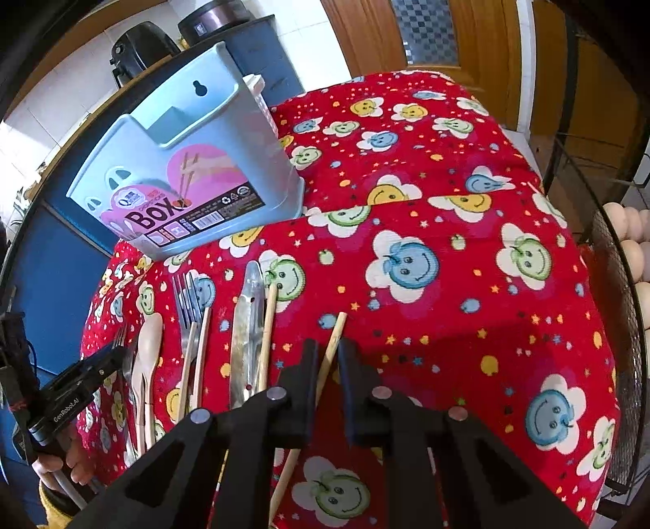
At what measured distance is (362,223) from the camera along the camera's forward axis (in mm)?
140

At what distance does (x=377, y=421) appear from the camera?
0.07m

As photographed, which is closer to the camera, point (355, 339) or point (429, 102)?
point (355, 339)

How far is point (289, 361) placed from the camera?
0.13 m

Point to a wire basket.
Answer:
(622, 326)

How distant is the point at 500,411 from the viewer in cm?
7.8

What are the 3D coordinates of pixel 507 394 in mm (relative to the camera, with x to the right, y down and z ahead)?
(79, 49, 80)

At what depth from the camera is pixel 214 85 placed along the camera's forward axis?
0.12 meters

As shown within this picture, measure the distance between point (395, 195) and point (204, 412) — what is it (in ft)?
0.54

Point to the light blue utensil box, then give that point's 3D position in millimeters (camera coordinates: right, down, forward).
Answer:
[195, 175], at (-83, -68, 132)

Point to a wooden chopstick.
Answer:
(335, 338)

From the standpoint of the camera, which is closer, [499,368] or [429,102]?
[499,368]

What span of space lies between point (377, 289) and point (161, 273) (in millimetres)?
187

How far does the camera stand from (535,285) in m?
0.10

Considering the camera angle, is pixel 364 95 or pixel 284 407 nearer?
pixel 284 407

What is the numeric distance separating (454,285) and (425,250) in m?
0.02

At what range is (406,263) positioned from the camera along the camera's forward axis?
0.412 feet

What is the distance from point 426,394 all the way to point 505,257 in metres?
0.08

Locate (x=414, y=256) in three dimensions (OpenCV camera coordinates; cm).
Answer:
(4.7, -1.4, 12.5)

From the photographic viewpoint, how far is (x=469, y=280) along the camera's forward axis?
110mm
